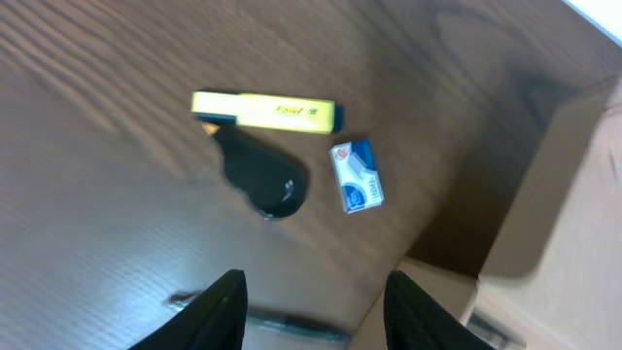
The yellow highlighter has a depth from the camera of 24 cm.
End to end, the yellow highlighter spans about 12 cm.
